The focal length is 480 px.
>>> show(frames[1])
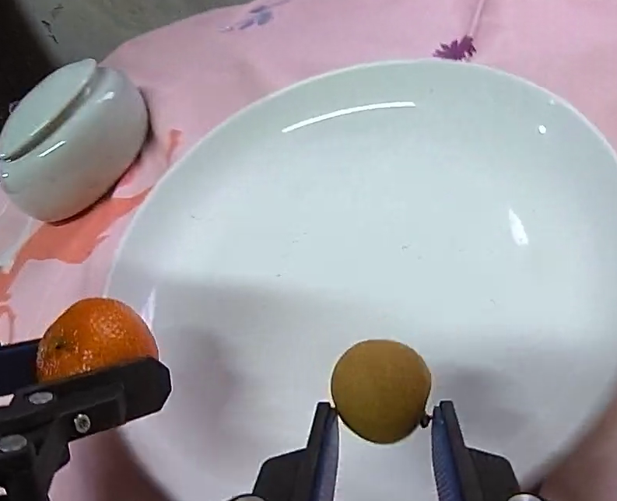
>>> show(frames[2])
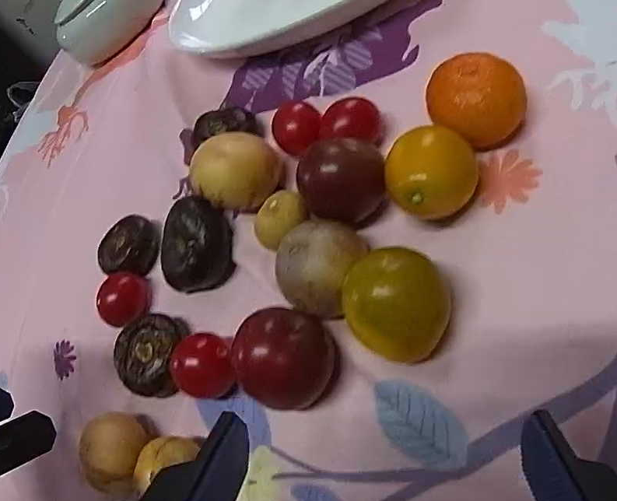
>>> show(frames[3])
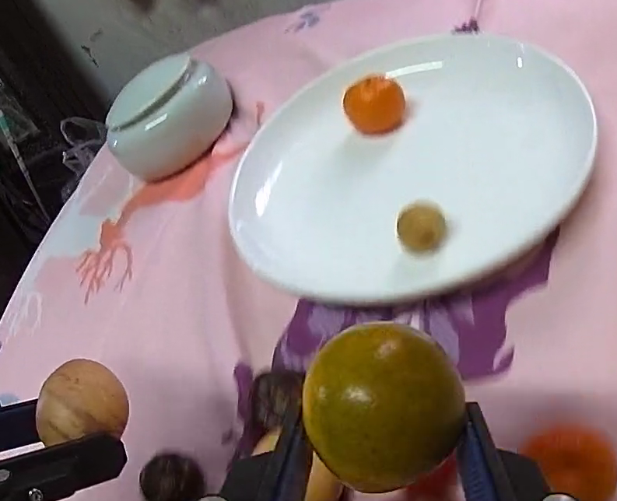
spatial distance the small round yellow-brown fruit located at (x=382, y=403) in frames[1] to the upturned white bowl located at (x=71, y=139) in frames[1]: 31 cm.
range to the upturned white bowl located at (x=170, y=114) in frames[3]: 43 cm.
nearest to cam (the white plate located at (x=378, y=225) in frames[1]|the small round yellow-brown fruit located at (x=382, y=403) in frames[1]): The small round yellow-brown fruit.
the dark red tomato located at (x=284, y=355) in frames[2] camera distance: 17 cm.
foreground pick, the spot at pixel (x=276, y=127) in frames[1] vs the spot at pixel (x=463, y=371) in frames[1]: The spot at pixel (x=463, y=371) in frames[1].
